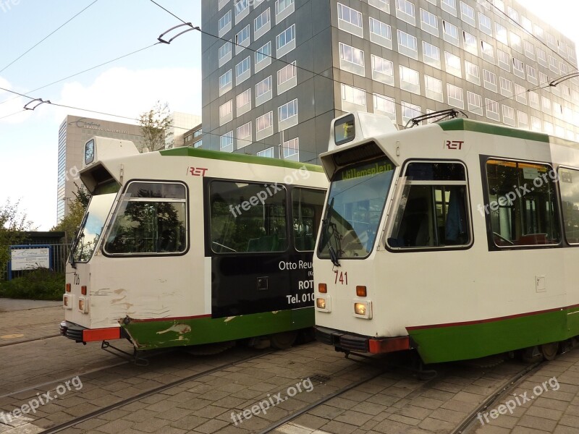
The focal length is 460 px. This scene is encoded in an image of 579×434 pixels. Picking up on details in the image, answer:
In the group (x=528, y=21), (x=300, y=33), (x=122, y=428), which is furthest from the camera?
(x=528, y=21)

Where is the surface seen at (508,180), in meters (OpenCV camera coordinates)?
(2.86, -0.48, 5.98)

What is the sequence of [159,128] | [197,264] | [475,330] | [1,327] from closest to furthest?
1. [475,330]
2. [197,264]
3. [1,327]
4. [159,128]

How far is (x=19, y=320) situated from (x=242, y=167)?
9.11 m

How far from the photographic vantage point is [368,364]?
648cm

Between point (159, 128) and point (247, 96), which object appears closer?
point (159, 128)

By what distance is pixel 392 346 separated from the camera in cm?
505

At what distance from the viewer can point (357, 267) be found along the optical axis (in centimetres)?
534

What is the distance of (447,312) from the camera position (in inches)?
210

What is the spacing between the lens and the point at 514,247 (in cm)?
580

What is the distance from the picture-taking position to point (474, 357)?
17.9ft

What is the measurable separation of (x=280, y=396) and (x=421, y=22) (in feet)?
115

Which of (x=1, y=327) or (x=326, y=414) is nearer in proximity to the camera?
(x=326, y=414)

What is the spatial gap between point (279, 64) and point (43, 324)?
25.9 m

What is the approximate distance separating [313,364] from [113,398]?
2.78 m

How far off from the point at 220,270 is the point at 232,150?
32.8 metres

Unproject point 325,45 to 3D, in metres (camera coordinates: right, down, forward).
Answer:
(2.28, -10.92, 29.02)

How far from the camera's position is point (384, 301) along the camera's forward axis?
5.11 m

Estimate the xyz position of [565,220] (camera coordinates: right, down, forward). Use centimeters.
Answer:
(396, 6, 655)

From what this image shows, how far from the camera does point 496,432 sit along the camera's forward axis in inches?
165

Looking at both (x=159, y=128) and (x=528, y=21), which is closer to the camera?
(x=159, y=128)

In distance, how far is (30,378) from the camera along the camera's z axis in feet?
21.6

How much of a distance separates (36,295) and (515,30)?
44697 mm
